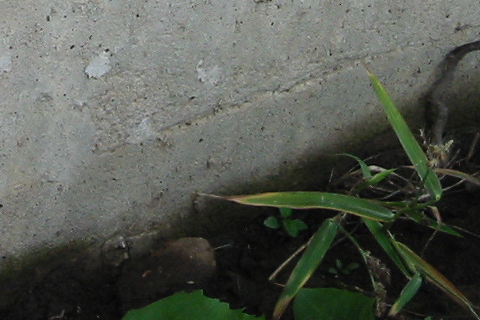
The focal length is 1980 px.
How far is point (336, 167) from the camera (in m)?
0.917
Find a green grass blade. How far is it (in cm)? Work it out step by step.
Pixel: (317, 203)
Edges: (220, 197), (394, 211)
Size in pixels = √((394 − 220)² + (211 − 197)²) = 175 px
Actual size ≈ 7.2 cm
Distance from the camera = focal length × actual size / size in pixels = 1980 × 7.2 / 175 = 81.5 cm
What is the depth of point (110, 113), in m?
0.829
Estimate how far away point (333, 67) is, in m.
0.894
